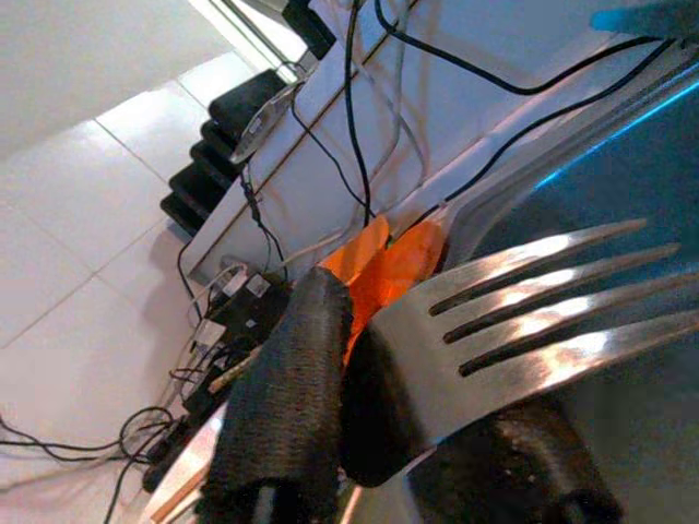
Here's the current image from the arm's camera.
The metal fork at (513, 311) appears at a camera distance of 7.4 centimeters.
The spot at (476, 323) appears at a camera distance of 7.3 centimeters.
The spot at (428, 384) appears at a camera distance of 6.9 centimeters.
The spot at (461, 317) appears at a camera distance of 7.5 centimeters.
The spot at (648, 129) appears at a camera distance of 35.0 centimeters.
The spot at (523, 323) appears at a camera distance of 6.9 centimeters.
